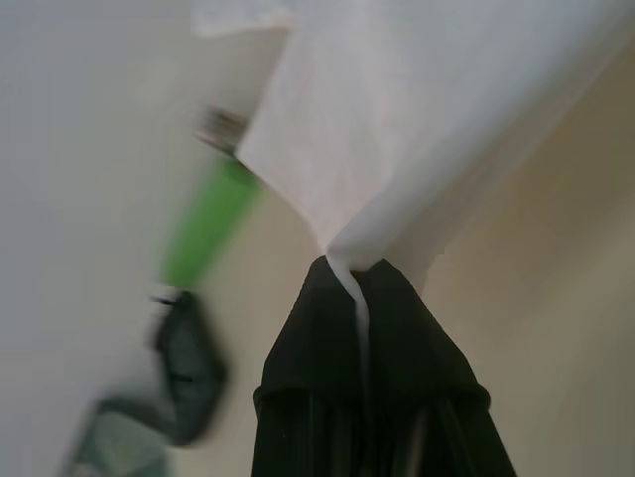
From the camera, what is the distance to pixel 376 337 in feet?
0.20

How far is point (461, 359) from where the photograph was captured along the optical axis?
0.06 m

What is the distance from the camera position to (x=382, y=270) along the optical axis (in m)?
0.07

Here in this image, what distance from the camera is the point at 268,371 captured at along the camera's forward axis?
6.1 cm

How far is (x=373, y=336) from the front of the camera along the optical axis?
63 mm

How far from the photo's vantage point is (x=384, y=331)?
0.205 feet

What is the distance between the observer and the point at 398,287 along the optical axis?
70 mm
